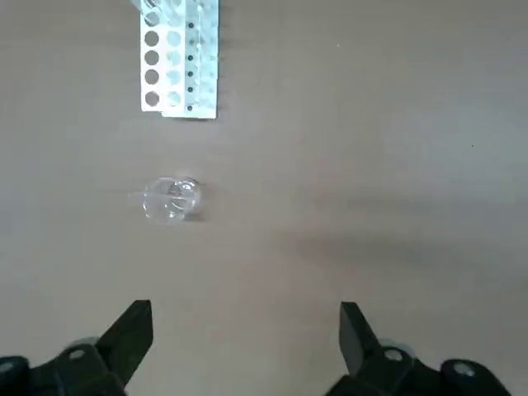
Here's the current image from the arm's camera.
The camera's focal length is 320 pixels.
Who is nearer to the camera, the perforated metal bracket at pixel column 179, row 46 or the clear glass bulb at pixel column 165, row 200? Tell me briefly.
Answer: Pretty sure it's the perforated metal bracket.
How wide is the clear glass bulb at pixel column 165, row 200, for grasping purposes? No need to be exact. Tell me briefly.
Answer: 12 cm
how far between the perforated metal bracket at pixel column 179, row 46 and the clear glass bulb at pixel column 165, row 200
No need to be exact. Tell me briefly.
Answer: That's roughly 28 cm.
